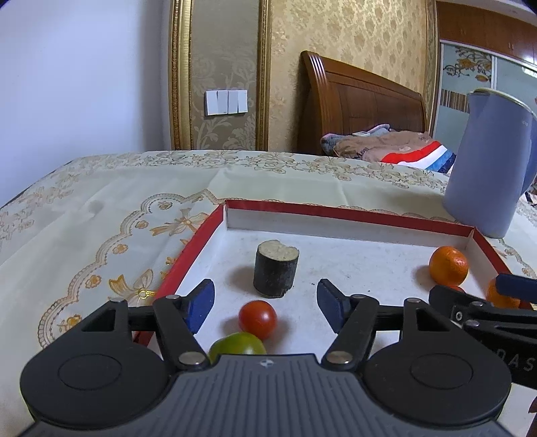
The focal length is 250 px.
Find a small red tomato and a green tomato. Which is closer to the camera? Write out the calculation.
Small red tomato: at (258, 319), depth ≈ 15.2 cm
Green tomato: at (239, 343), depth ≈ 12.5 cm
Compare the depths: 12.5 < 15.2
Closer: green tomato
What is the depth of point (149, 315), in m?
0.087
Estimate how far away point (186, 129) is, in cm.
76.9
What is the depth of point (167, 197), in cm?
34.6
